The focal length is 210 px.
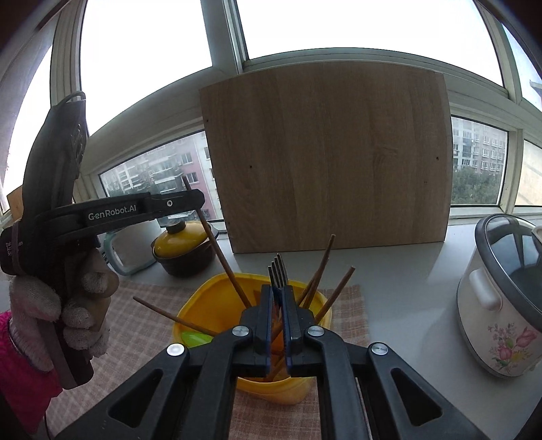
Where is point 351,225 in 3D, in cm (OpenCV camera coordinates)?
(17.3, -2.2, 43.8)

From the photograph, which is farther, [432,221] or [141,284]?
[141,284]

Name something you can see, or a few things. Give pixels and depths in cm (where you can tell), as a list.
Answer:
- metal fork (278, 271)
- yellow holder (203, 305): 22.5 cm
- checked cloth (142, 325): 35.1 cm

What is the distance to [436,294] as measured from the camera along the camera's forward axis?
0.960 feet

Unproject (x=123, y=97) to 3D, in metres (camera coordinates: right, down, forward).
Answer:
(-0.478, -0.441, 0.422)

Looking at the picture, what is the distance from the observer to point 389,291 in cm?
33.3

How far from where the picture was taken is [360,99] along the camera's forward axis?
1.035 ft

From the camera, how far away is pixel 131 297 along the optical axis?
431 millimetres

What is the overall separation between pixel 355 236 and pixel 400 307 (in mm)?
197

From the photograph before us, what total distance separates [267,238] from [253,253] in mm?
56

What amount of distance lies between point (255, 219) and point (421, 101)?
0.466 m

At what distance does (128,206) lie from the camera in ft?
0.325

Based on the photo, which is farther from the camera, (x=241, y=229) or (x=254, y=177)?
(x=241, y=229)

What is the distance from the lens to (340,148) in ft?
1.214

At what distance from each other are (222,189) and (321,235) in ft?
0.813

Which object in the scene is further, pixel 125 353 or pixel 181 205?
pixel 125 353

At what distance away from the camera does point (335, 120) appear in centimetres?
34.7

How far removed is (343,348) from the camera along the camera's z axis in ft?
0.218
